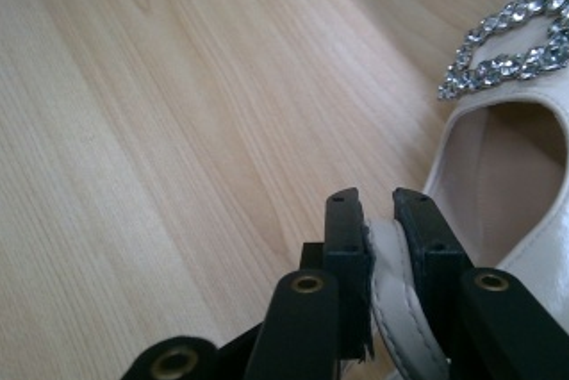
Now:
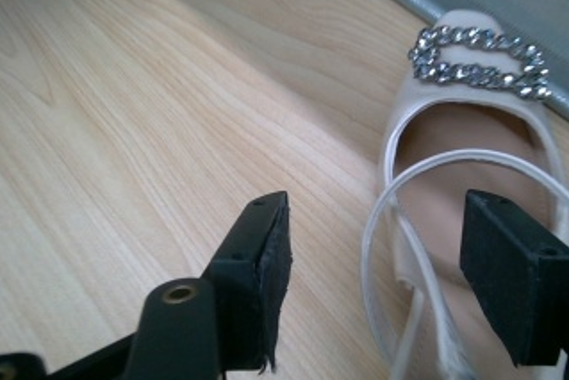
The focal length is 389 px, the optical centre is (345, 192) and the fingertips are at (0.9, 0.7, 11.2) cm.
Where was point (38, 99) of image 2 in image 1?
[132, 1]
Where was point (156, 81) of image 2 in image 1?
[268, 16]
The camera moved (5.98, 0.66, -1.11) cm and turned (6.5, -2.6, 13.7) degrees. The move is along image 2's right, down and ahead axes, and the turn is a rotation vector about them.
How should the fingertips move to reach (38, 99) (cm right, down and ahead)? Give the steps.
In image 1: (132, 1)
Lens distortion: small
Corrected for the turn = (132, 1) rotated by (-6.5, 2.6, -13.7) degrees = (131, 106)
Parallax in x = 131 - 38 = 93 px
Pixels from centre = 131 - 345 = -214 px
Depth = (focal length * move right - pixels from centre * move ahead) / parallax = (389 * 5.98 - (-214) * (-1.11)) / 93 = (2326.22 - 237.54) / 93 = 2088.68 / 93 = 22.5 cm
Right of the camera: about -18.0 cm
Down from the camera: about -5.5 cm
Offset = (right, down, depth) - fingertips = (-18.0, -5.5, 22.5) - (0.9, 0.7, 11.2) = (-18.9, -6.2, 11.3) cm
Would the fingertips close on that exact spot? no
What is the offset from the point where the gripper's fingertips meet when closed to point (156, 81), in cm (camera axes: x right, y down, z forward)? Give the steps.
In image 1: (268, 16)
Lens distortion: small
Corrected for the turn = (268, 16) rotated by (-6.5, 2.6, -13.7) degrees = (256, 87)
Parallax in x = 256 - 156 = 100 px
Pixels from centre = 256 - 345 = -89 px
Depth = (focal length * move right - pixels from centre * move ahead) / parallax = (389 * 5.98 - (-89) * (-1.11)) / 100 = (2326.22 - 98.79) / 100 = 2227.43 / 100 = 22.3 cm
Right of the camera = (x - centre x) * depth / focal length = (156 - 345) * 22.3 / 389 = -10.8 cm
Down from the camera = (y - centre y) * depth / focal length = (81 - 192) * 22.3 / 389 = -6.4 cm
Offset = (right, down, depth) - fingertips = (-10.8, -6.4, 22.3) - (0.9, 0.7, 11.2) = (-11.7, -7.1, 11.1) cm
Would the fingertips close on that exact spot? no
